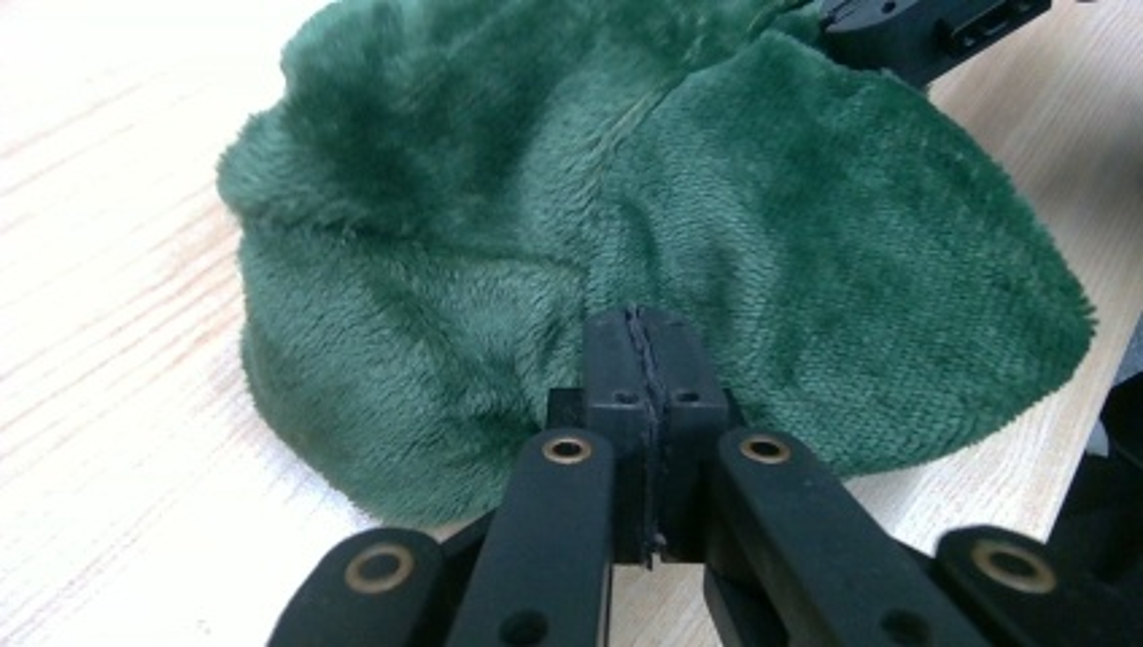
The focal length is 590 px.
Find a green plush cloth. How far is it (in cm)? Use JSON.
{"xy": [521, 165], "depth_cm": 12.2}
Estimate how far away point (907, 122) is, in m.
0.112
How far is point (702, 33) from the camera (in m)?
0.126
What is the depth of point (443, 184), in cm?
11.9
